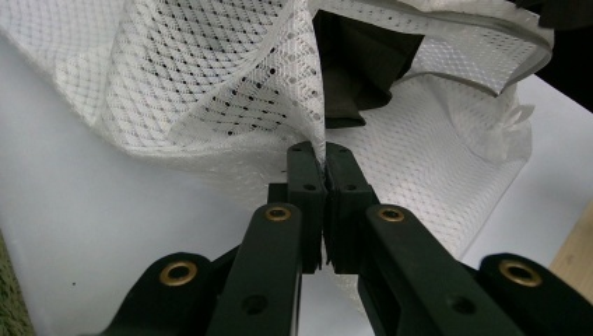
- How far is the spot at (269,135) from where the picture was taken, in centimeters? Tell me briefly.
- The camera is separated from the spot at (269,135) by 15.4 centimeters.
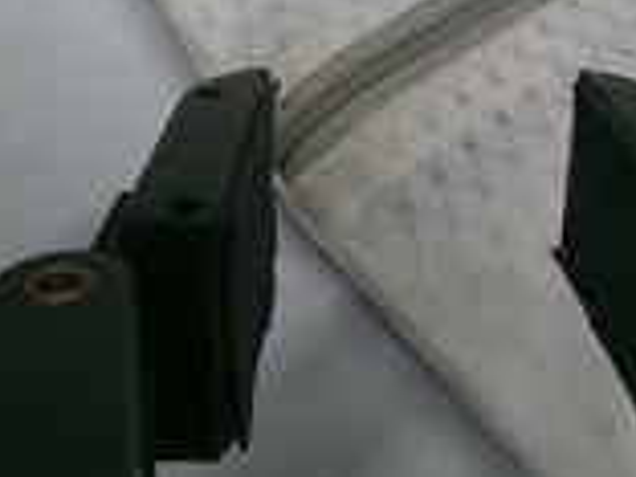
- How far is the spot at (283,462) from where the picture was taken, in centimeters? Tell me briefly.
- The camera is separated from the spot at (283,462) by 12.4 centimeters.
